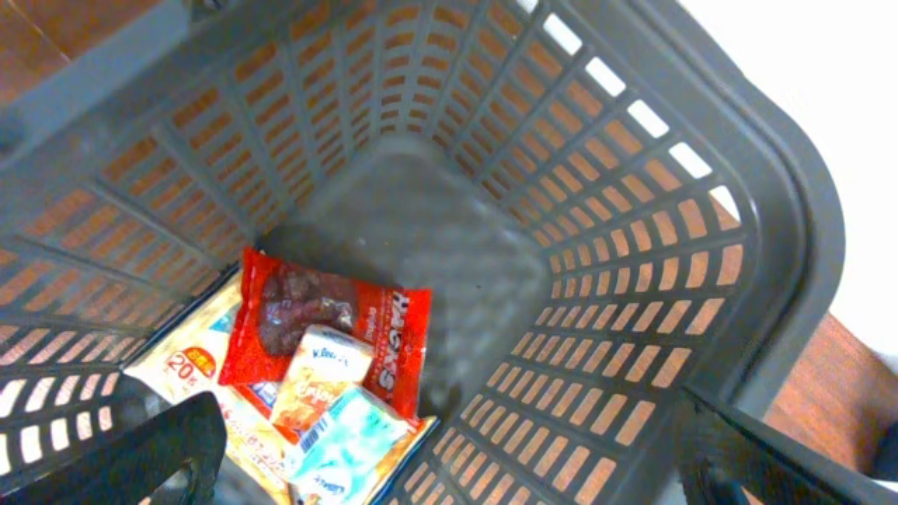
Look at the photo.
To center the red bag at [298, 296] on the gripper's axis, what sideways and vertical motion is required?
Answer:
left by 11.9 centimetres, then down by 11.5 centimetres
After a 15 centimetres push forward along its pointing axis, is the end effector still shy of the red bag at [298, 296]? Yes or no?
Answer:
yes
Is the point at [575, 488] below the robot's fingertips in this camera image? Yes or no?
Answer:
yes
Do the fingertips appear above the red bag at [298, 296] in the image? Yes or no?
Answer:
no
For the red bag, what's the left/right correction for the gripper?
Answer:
left by 11.9 centimetres
